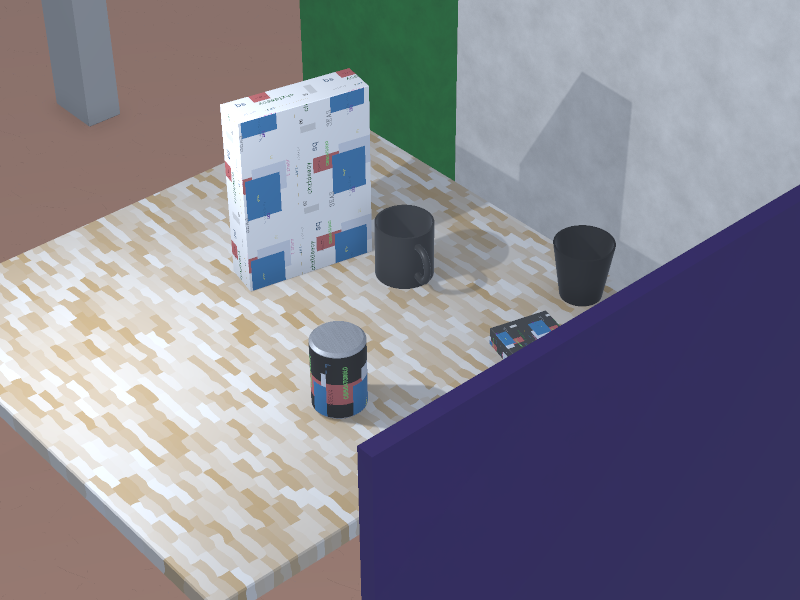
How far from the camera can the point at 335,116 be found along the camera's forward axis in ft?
7.433

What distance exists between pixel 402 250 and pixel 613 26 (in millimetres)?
549

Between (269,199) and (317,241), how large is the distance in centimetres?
12.0

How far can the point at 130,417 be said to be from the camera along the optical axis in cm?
214.8

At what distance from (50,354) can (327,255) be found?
42.2 cm

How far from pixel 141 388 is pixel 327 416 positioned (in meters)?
0.257

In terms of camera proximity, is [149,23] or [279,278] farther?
[149,23]

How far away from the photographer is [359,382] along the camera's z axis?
211.7 cm

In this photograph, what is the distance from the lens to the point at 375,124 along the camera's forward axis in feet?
12.603

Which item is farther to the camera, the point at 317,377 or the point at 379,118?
the point at 379,118

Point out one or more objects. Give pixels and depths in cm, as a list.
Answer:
- mug (404, 246): 231.8 cm
- can (338, 369): 208.8 cm

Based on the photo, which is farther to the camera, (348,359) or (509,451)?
(348,359)

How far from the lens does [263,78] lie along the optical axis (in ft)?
14.554

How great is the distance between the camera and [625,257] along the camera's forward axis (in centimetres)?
278.6

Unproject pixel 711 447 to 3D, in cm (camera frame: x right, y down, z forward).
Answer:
(35.3, 16.7, 187.1)

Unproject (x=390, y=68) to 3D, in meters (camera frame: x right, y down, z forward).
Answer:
(-0.021, -0.519, 3.704)

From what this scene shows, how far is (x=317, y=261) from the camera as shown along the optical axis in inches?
94.23

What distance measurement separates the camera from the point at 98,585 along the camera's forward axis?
9.819ft
